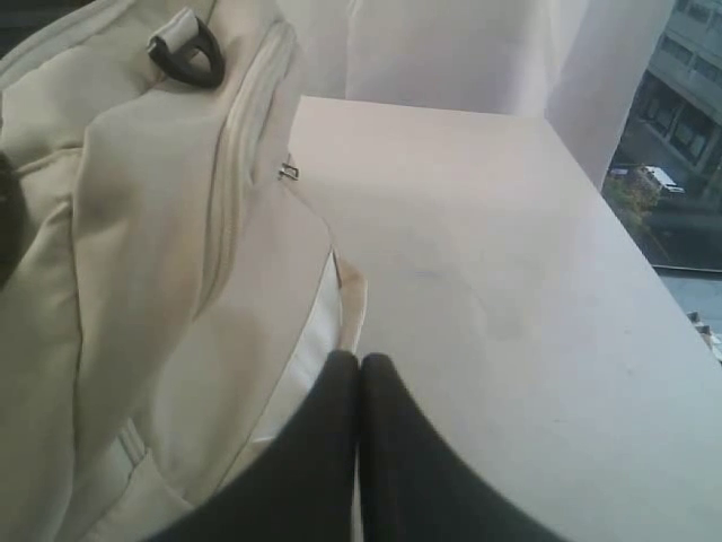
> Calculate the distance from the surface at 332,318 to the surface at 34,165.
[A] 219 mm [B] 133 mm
A
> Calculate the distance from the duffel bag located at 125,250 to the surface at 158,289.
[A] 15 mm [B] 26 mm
A
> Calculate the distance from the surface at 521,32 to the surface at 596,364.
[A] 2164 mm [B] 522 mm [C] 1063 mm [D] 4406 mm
B
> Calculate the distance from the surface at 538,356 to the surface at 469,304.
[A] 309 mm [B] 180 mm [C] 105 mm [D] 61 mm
D
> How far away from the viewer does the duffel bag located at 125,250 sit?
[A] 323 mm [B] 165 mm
B
